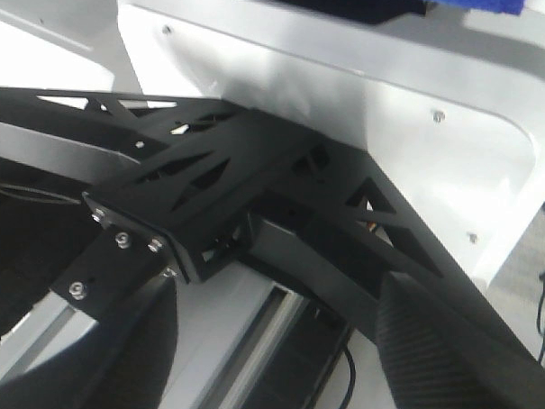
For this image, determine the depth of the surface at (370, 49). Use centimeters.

37.4 centimetres

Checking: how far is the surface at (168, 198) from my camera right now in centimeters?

31.0 centimetres

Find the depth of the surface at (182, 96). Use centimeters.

52.0 centimetres

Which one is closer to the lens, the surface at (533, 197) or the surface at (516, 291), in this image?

The surface at (533, 197)

